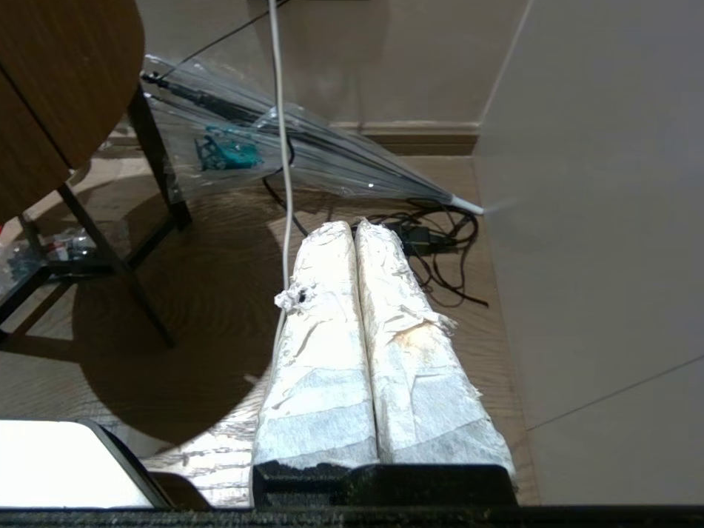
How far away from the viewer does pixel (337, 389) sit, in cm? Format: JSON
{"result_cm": 7.8}
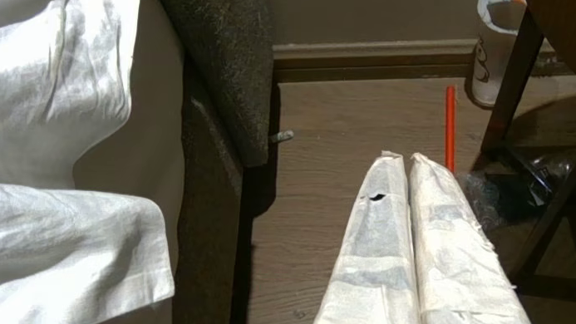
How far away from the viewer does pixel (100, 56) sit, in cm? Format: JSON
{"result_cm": 30.9}
